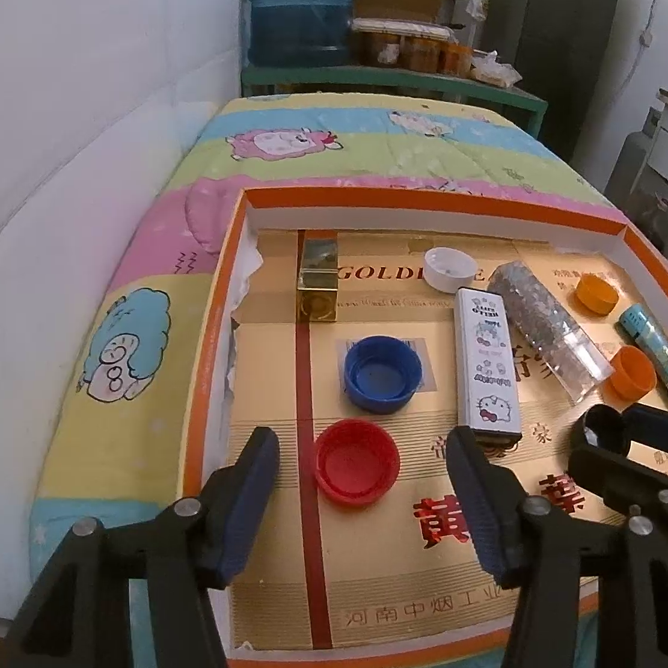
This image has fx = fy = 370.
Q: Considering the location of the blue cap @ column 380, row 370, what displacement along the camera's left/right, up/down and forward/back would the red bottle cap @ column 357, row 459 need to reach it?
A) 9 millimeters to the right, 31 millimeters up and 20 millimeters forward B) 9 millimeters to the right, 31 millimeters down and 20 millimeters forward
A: A
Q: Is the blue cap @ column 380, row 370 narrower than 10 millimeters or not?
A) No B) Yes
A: A
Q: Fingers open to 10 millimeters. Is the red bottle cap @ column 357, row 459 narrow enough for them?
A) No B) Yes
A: A
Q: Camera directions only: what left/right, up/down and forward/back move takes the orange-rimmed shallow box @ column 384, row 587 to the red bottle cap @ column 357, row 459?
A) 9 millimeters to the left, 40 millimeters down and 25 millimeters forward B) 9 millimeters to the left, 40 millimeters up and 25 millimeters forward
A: B
